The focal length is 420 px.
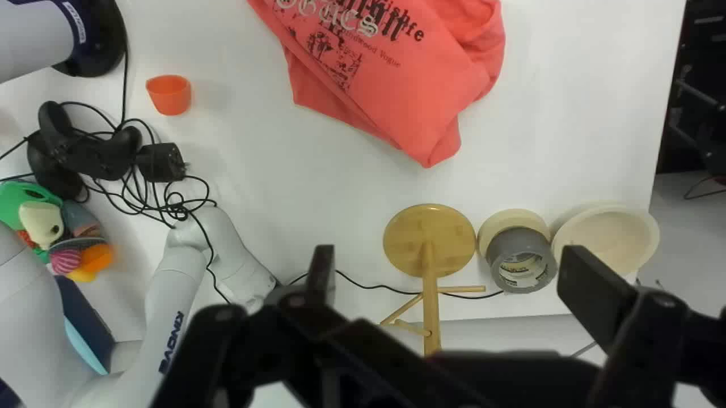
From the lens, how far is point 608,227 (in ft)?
2.250

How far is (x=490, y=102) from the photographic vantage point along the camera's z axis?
0.605 m

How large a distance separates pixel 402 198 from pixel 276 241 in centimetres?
26.5

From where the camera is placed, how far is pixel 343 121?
631 millimetres

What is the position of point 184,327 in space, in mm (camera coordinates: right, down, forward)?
(-271, 185, 629)

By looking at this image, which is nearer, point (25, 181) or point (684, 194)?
point (25, 181)

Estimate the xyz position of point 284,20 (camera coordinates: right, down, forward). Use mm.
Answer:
(-102, -239, 535)

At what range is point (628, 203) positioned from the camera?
0.675 metres

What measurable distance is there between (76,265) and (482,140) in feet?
2.527

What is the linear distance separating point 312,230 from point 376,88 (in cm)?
33.2

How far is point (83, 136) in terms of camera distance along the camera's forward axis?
2.191ft

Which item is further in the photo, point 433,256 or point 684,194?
point 684,194

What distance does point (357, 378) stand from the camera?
8.5 cm

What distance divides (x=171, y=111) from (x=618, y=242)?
2.450ft

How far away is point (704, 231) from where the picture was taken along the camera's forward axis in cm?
100.8

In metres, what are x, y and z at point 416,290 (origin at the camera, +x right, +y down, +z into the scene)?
(0.105, 0.173, 0.838)

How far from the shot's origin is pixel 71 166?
678mm

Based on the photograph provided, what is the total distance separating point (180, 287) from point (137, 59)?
1.155 feet

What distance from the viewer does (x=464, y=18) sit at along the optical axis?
0.528 metres

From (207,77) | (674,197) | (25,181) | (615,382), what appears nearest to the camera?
(615,382)

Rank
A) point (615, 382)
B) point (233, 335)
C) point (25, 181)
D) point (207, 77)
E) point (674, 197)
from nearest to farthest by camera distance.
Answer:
1. point (615, 382)
2. point (233, 335)
3. point (207, 77)
4. point (25, 181)
5. point (674, 197)

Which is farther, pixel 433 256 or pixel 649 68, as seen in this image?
pixel 433 256

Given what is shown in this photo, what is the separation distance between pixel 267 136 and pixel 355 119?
0.155 metres
